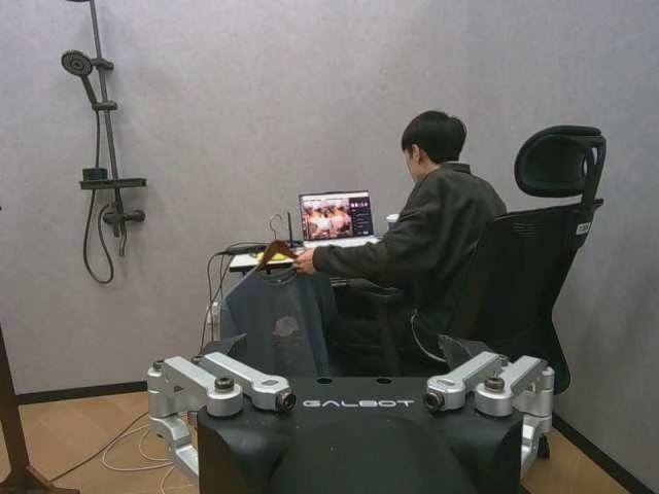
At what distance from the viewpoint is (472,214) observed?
1.12 metres

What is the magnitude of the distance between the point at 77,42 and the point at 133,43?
0.25 metres

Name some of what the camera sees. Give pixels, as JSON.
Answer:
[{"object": "garment", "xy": [277, 319]}, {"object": "wooden hanger", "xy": [275, 250]}]

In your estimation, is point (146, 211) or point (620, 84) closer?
point (620, 84)

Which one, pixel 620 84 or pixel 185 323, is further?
pixel 185 323

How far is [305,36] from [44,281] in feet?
5.90

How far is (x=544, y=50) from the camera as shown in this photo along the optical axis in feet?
5.02

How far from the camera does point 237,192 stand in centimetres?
206.9

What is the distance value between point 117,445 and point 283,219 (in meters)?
1.27

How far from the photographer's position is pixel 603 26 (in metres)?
1.25

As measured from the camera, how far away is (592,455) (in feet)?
4.78

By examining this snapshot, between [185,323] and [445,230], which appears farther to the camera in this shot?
[185,323]

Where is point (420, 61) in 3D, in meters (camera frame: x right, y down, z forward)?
(0.497, -0.979, 2.078)

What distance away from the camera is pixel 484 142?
2010 mm

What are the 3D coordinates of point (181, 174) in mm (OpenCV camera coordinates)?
(-719, -381, 2024)

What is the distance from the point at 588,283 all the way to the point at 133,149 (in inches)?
80.86

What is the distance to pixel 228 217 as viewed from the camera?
2.08 m

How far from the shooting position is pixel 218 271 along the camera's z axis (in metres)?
2.12
